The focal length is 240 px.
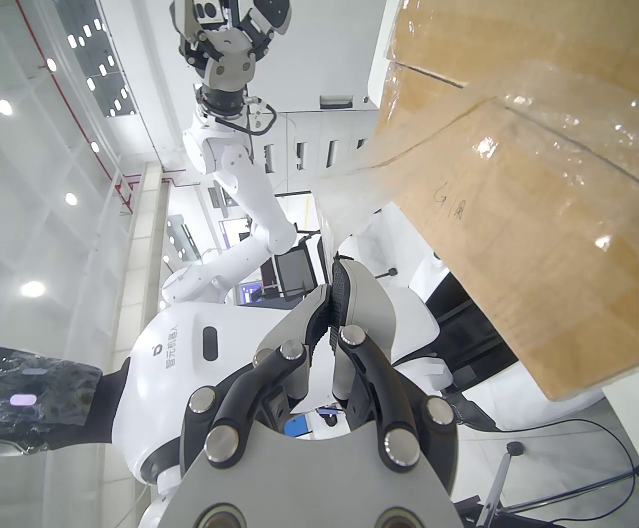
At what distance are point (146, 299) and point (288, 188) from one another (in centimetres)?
479.6

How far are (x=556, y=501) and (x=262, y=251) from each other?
1215 millimetres

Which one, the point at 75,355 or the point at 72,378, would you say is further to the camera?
the point at 75,355

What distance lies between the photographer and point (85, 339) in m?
3.775

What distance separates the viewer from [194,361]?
37.7 centimetres

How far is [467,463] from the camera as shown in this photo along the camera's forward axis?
112.3 centimetres

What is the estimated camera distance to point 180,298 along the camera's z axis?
1.842 ft

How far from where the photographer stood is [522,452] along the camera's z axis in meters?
0.841

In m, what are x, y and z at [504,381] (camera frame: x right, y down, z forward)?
(0.507, 0.302, 0.618)

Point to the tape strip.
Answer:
[360,186]

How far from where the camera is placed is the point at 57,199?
352.6cm

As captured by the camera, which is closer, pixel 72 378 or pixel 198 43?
pixel 198 43

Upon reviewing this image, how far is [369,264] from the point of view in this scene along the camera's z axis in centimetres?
194.1

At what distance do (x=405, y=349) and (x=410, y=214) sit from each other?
303mm

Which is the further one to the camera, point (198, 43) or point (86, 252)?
point (86, 252)

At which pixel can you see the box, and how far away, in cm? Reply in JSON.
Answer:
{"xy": [523, 225], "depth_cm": 14.5}

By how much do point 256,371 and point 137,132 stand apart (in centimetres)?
671.1

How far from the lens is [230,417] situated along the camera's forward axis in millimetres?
61

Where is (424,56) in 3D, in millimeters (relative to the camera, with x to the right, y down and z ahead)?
(96, -187, 194)
